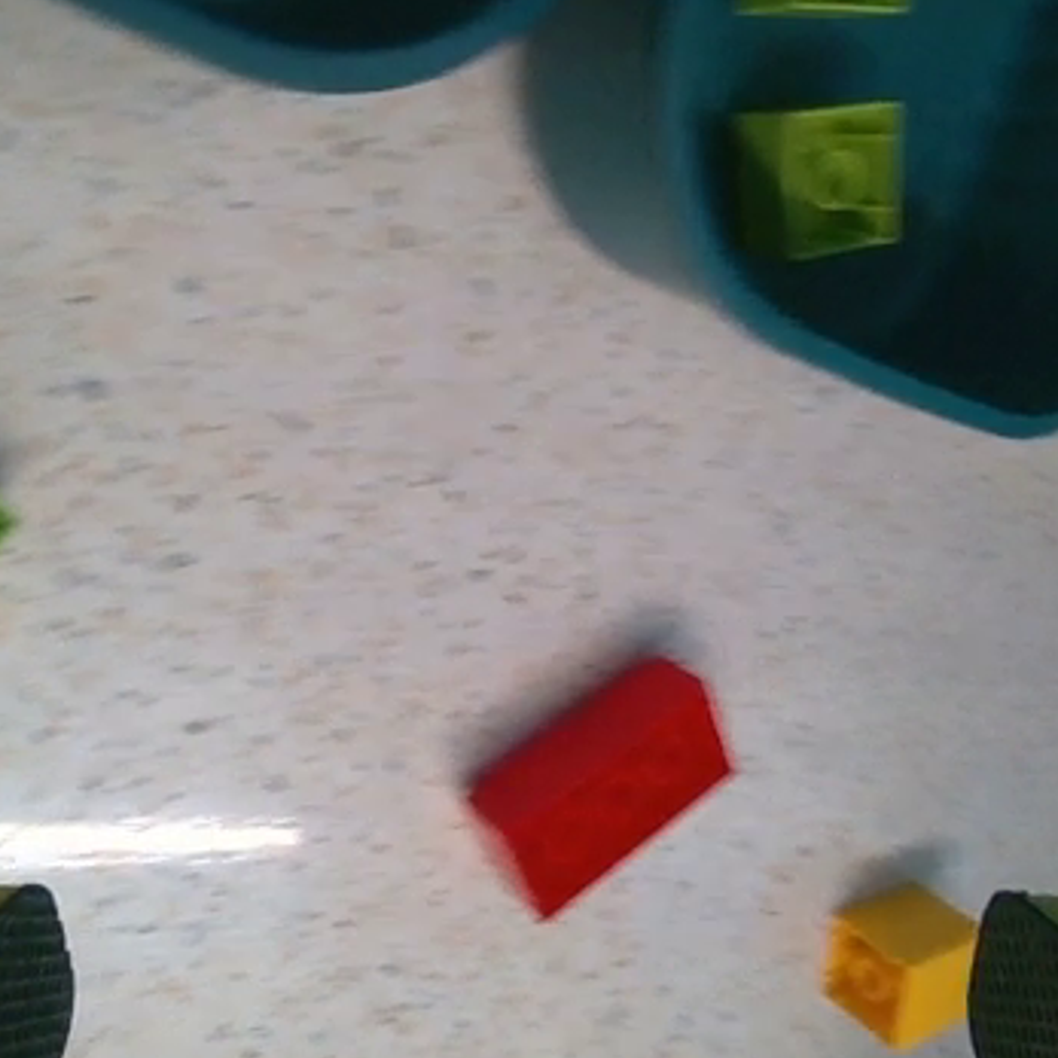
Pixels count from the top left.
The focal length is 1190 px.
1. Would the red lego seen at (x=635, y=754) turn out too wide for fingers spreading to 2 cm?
Yep.
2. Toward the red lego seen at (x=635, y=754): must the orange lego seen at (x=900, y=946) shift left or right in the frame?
Left.
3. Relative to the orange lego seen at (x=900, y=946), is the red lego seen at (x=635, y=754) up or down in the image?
Up.
